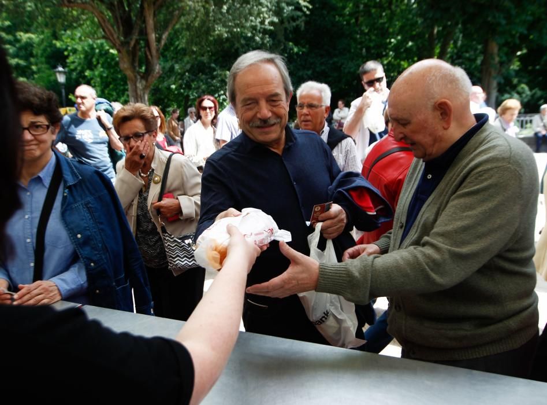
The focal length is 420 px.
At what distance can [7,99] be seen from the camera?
0.67 metres

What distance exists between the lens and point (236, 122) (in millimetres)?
5781

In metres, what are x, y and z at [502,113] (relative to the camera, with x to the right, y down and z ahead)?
(4.20, -1.64, 7.80)

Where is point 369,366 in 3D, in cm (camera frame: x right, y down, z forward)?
(29, 50, 130)

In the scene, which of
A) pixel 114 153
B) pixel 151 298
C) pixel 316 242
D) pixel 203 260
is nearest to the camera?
pixel 203 260

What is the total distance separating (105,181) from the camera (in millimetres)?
2248

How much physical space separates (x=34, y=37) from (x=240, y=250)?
3841 centimetres

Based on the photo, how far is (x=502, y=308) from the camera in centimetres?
151

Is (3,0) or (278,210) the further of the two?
(3,0)

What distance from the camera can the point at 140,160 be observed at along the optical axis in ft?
9.32

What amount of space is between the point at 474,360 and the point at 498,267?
1.14ft

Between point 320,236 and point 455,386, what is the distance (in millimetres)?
957

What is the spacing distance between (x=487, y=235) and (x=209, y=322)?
973 mm

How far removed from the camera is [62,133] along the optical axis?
5090 mm

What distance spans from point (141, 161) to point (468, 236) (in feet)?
7.07

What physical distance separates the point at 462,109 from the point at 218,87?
18293 mm

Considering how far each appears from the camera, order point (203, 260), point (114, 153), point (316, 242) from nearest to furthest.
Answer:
point (203, 260), point (316, 242), point (114, 153)

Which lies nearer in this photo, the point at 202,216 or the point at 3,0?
the point at 202,216

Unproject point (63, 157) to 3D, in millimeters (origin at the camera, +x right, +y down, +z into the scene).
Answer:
(-1061, -229, 2141)

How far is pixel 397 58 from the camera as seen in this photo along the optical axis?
20.8 metres

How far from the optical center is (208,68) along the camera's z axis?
63.4ft

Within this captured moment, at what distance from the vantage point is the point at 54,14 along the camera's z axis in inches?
546

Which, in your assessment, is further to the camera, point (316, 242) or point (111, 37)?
point (111, 37)
